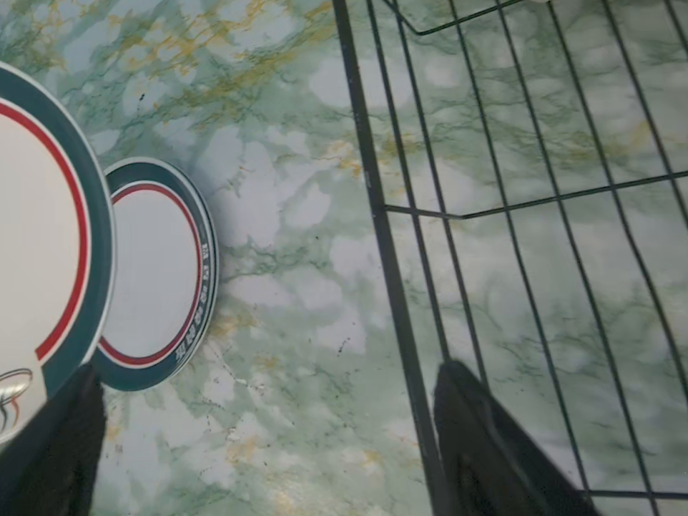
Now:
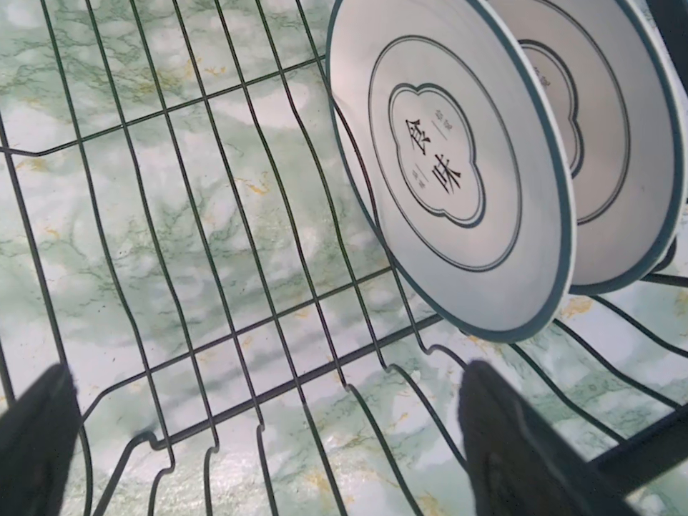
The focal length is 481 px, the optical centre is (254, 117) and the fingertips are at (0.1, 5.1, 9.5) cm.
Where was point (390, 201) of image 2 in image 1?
out of view
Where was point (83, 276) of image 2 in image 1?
[498, 349]
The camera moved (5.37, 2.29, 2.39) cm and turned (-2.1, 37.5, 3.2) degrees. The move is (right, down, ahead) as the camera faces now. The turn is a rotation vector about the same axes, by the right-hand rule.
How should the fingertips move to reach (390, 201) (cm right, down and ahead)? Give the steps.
Same point in image 1: out of view, so can't triangulate
Estimated depth ≈ 27.7 cm
Right of the camera ≈ 7.8 cm
Down from the camera ≈ 4.5 cm
Offset = (right, down, depth) − fingertips = (7.8, 4.5, 27.7) − (0.1, 5.1, 9.5) = (7.7, -0.6, 18.2) cm
If I closed now, would that point be between the fingertips? no
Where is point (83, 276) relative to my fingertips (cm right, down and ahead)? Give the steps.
Same point in image 1: (498, 349)
Lens distortion: small
With the camera's turn undone = (498, 349) rotated by (2.1, -37.5, -3.2) degrees = (174, 302)
Disparity in x = 174 − 83 = 91 px
Pixels from centre = 174 − 254 = -80 px
Depth = (focal length × move right − pixels from centre × move ahead) ÷ disparity = (481 × 5.37 − (-80) × 2.39) ÷ 91 = (2582.97 − (-191.2)) ÷ 91 = 2774.17 ÷ 91 = 30.5 cm
Right of the camera ≈ -10.9 cm
Down from the camera ≈ 9.4 cm
Offset = (right, down, depth) − fingertips = (-10.9, 9.4, 30.5) − (0.1, 5.1, 9.5) = (-11.0, 4.3, 21.0) cm
If I closed now, would that point be between the fingertips? no
